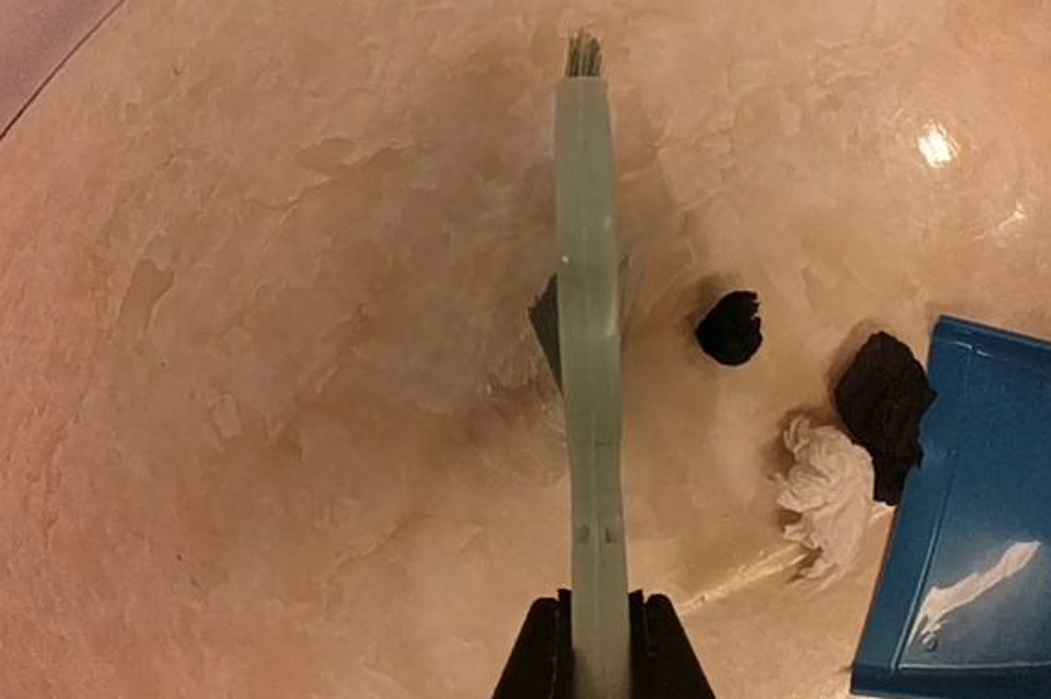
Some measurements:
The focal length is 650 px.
Q: Ignore everything else; how wide is the small black scrap near (729, 337)?
A: Around 0.021 meters.
Q: I want to know how far the small black scrap near (729, 337) is from the camera.
A: Around 0.193 meters.
